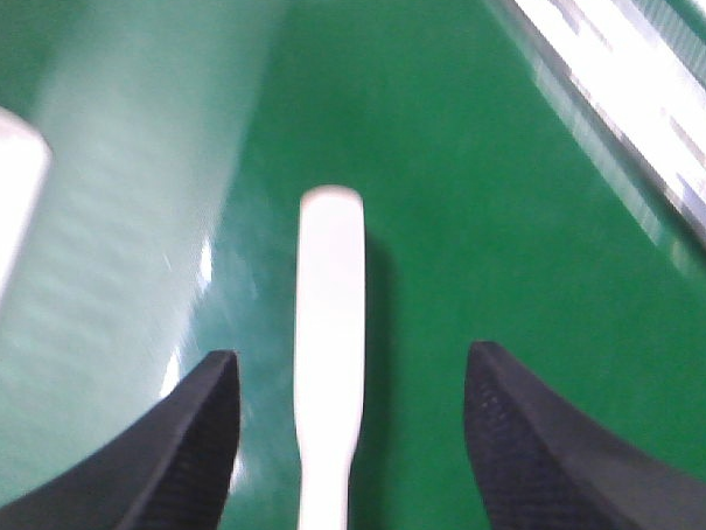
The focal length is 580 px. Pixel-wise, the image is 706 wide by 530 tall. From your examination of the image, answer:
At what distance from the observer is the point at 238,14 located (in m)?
0.452

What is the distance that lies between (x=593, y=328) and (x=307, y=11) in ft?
1.042

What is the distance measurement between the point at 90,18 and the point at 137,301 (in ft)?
0.799

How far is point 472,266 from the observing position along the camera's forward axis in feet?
1.242

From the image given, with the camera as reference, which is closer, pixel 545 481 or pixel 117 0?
pixel 545 481

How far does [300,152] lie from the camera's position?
0.410 metres

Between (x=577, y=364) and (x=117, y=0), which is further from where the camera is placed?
(x=117, y=0)

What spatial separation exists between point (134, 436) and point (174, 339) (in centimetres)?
29.1

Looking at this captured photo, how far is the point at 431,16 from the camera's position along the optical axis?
45.0cm

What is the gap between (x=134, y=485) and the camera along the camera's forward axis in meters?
0.071

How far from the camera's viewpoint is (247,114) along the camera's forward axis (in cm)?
42.1

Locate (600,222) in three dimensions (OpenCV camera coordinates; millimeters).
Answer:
(166, -29, 388)

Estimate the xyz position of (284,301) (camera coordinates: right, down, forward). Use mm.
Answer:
(-44, 24, 372)

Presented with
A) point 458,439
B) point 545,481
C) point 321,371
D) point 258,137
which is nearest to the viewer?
point 545,481

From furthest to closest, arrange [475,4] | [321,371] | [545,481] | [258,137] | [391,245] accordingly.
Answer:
[475,4], [258,137], [391,245], [321,371], [545,481]

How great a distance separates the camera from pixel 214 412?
0.100m

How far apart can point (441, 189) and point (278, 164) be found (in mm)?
117

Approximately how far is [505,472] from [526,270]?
0.295 m

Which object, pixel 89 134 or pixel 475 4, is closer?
pixel 89 134

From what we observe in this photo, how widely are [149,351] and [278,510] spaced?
0.123m

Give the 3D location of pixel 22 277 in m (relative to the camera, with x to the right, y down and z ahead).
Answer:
(-0.217, 0.008, 0.380)

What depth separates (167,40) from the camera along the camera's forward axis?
444 millimetres

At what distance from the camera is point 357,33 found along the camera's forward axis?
44.5 cm
